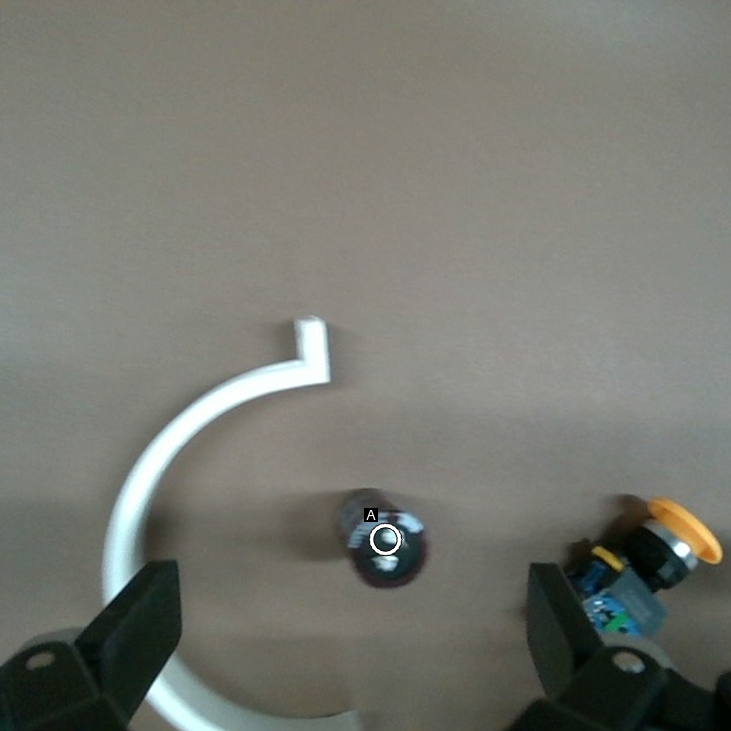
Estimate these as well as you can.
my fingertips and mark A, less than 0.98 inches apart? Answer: no
